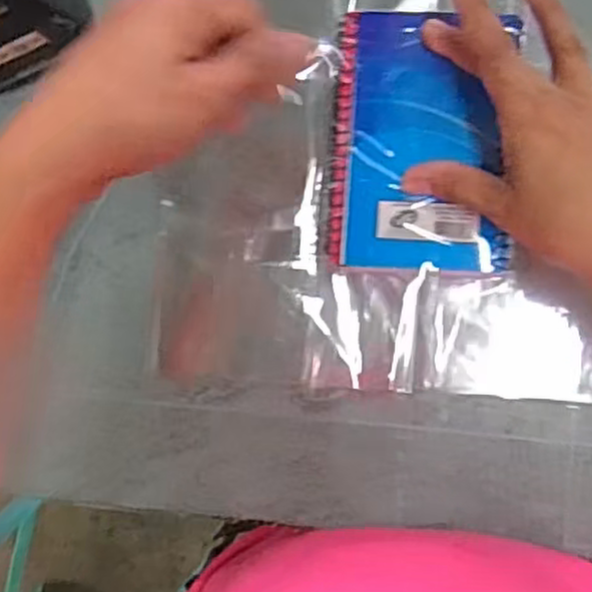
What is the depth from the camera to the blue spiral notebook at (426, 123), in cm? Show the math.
Edge pixels: (418, 12), (418, 271)
Actual size across the line of sight ≈ 13.0 cm
Apparent size = 271 − 12 = 259 px
Focal length ≈ 730 px
Distance = focal length × actual size ÷ apparent size = 730 × 13.0 ÷ 259 = 36.6 cm
